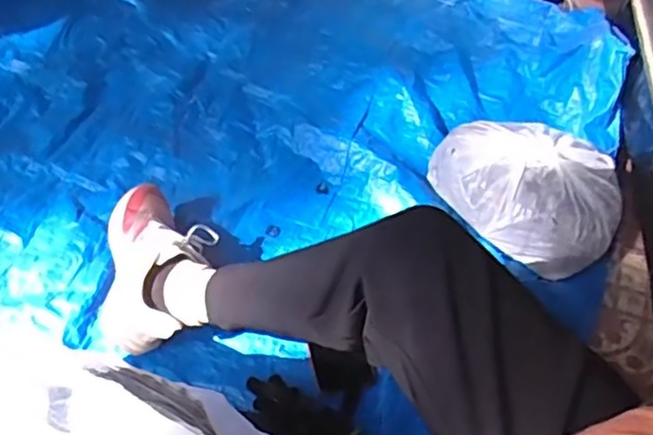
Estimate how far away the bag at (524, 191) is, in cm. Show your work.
Edges: (444, 136), (612, 242)
Real size ~ 28.9 cm
Size in the image = sqrt((612 - 444)**2 + (242 - 136)**2) = 199 px
Focal length ~ 660 px
Distance from the camera = focal length * real size / size in the image = 660 * 28.9 / 199 = 95.8 cm
